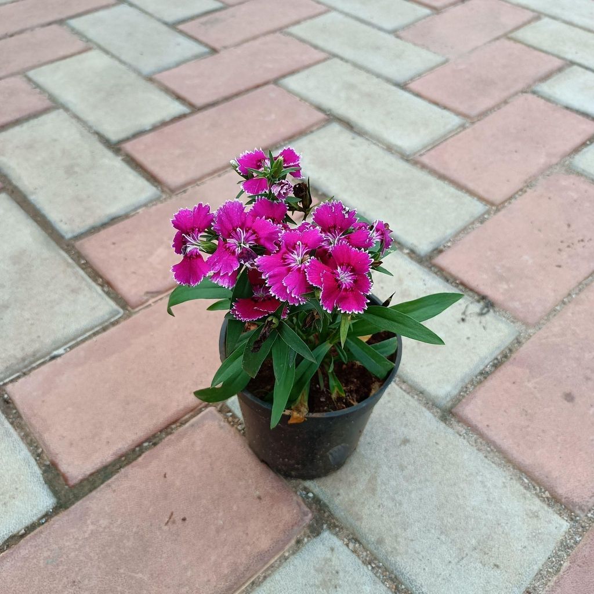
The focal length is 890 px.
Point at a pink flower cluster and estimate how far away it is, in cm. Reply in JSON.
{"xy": [278, 246], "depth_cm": 53.7}
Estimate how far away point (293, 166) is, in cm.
57.5
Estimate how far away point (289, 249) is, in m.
0.526
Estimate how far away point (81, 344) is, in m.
0.799
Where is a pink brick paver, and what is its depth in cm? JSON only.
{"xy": [119, 387], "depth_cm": 76.7}
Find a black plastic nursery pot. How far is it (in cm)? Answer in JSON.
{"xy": [310, 435], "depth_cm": 65.3}
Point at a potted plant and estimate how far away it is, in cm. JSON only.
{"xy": [296, 314], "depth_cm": 60.2}
